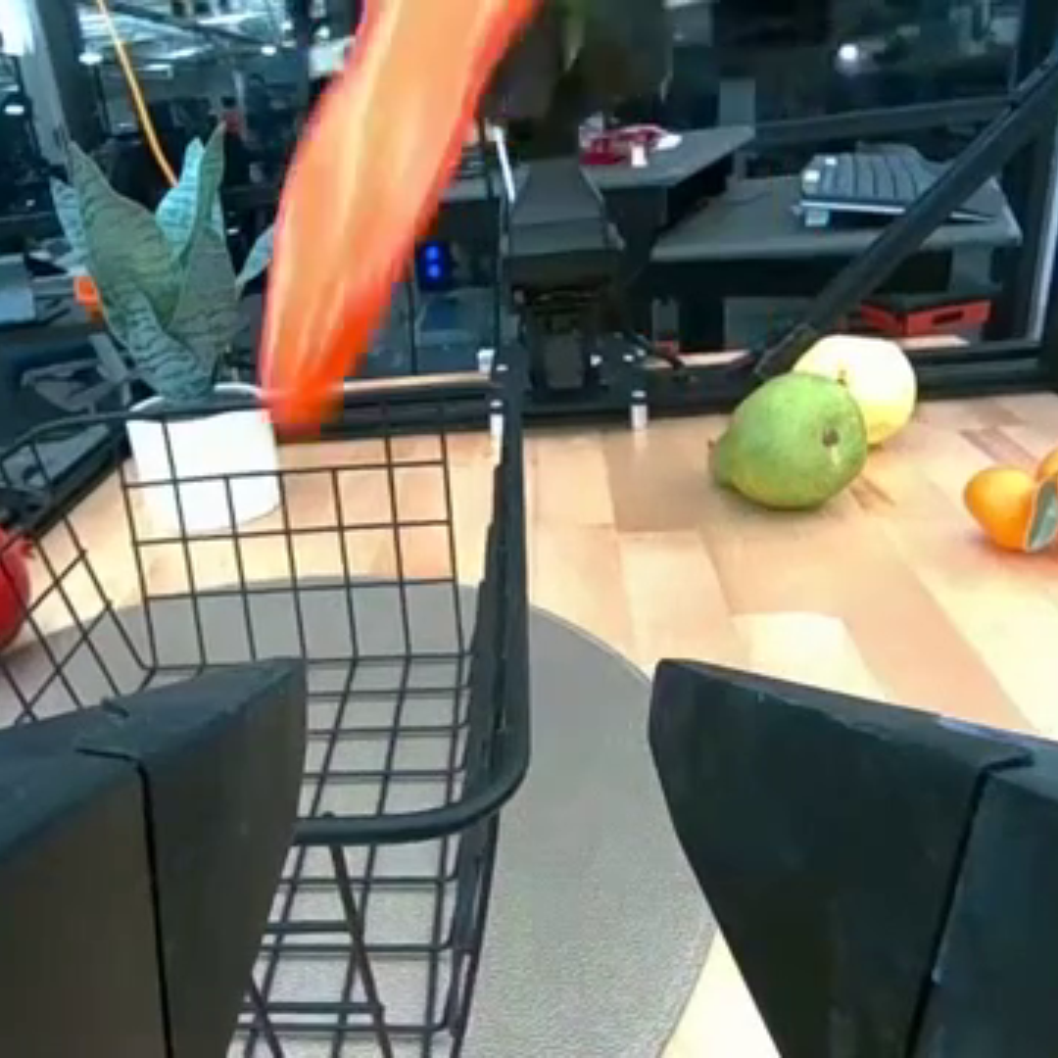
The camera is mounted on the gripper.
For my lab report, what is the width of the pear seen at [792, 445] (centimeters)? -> 7.7 centimeters
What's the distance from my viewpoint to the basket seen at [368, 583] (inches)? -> 20.2 inches
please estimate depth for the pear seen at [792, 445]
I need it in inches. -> 21.3 inches
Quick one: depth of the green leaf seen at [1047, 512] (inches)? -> 18.2 inches
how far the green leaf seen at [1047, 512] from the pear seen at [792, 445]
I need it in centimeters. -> 12.9 centimeters
